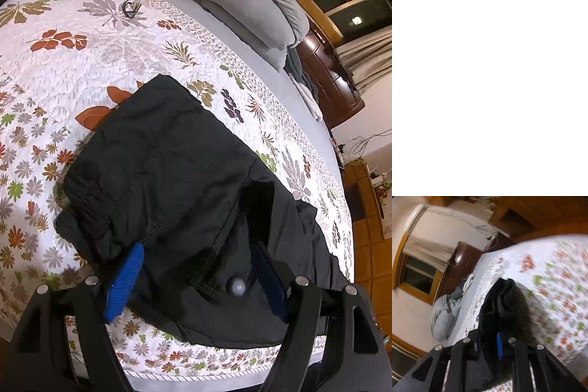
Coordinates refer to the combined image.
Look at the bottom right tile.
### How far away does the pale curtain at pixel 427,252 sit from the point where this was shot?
152.4 cm

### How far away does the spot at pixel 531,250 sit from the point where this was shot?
30.1 cm

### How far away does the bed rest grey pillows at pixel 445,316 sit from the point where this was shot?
125.7 cm

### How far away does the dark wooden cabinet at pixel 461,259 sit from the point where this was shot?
183.3 cm

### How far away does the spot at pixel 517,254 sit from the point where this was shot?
39.6 cm

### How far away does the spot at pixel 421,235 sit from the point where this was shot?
141.7 cm

